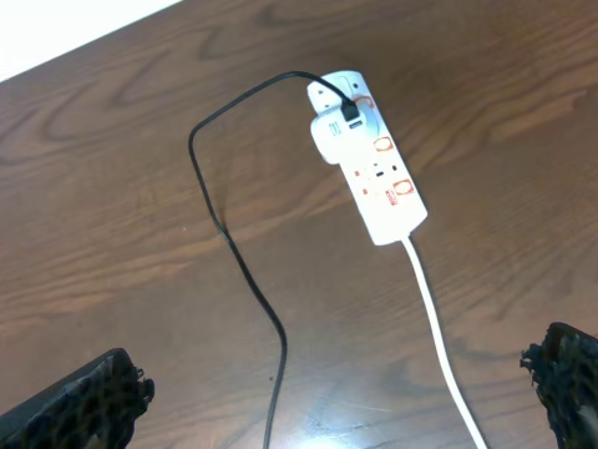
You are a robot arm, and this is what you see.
(1) am i left of the socket at pixel (x=368, y=175)
Return a boolean.
Solution: True
(2) tcp to the socket at pixel (x=368, y=175) along the approach axis, how far
No need to be exact.
Solution: 0.35m
